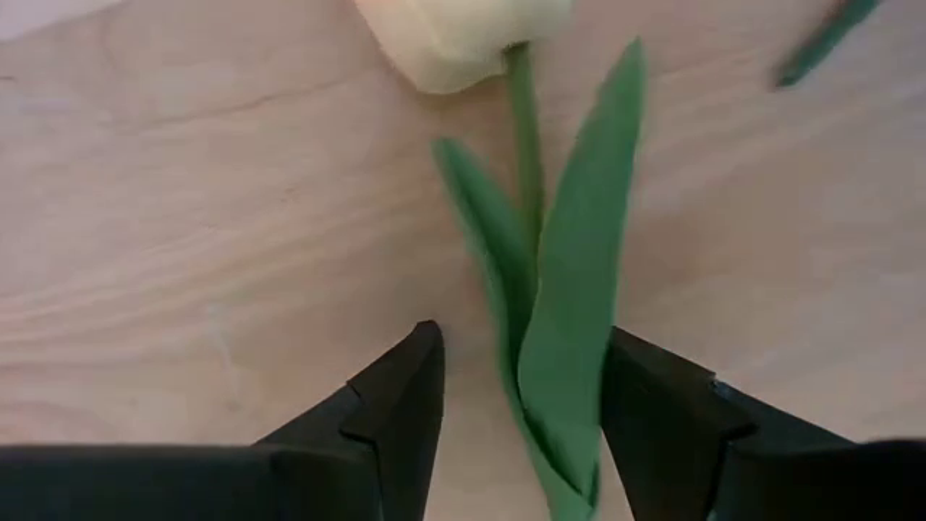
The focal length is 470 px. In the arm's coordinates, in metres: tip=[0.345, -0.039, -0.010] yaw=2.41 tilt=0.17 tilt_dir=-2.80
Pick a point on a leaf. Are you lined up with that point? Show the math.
Leaf: at (586, 436)
Where the gripper would land: (509, 346)
Error right in the image ≈ 0.017 m
Error up in the image ≈ -0.019 m
Image right, in the arm's axes = (cos(yaw), sin(yaw)) = (cos(2.41), sin(2.41)) = (-0.744, 0.668)
Image up, in the arm's axes = (-sin(yaw), cos(yaw)) = (-0.668, -0.744)
Move = error right × image right + error up × image up = 0.017 × (-0.744, 0.668) + (-0.019) × (-0.668, -0.744) = (0.000, 0.025) m
Goal = tip + move = (0.345, -0.039) + (0.000, 0.025) = (0.345, -0.014) m
Distance to move = √(0.000² + 0.025²) = 0.025 m
Lined up (within 0.02 m)? 0.025 ≥ 0.02, so no
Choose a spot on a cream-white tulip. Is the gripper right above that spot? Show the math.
Cream-white tulip: at (456, 36)
Where the gripper would land: (509, 346)
Error right in the image ≈ -0.012 m
Error up in the image ≈ 0.064 m
Image right, in the arm's axes = (cos(yaw), sin(yaw)) = (cos(2.41), sin(2.41)) = (-0.744, 0.668)
Image up, in the arm's axes = (-sin(yaw), cos(yaw)) = (-0.668, -0.744)
Move = error right × image right + error up × image up = -0.012 × (-0.744, 0.668) + 0.064 × (-0.668, -0.744) = (-0.034, -0.056) m
Goal = tip + move = (0.345, -0.039) + (-0.034, -0.056) = (0.311, -0.095) m
Distance to move = √((-0.034)² + (-0.056)²) = 0.066 m
Lined up (within 0.02 m)? 0.066 ≥ 0.02, so no
